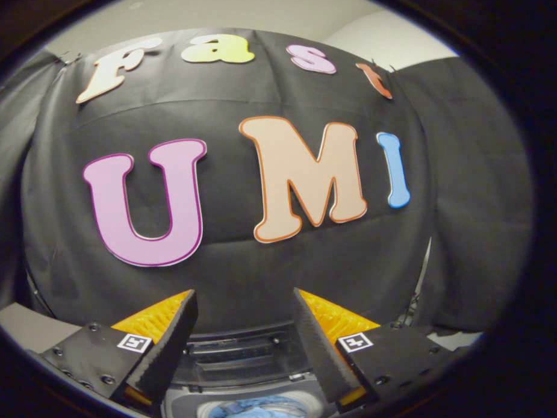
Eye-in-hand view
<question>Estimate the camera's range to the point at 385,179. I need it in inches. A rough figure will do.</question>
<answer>~22 in</answer>
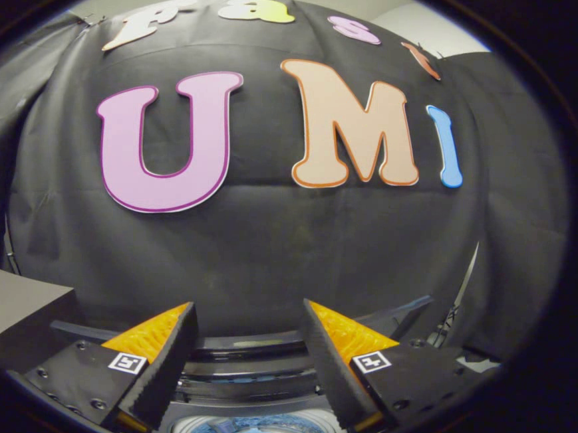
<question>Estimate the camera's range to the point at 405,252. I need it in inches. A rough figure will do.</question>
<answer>~18 in</answer>
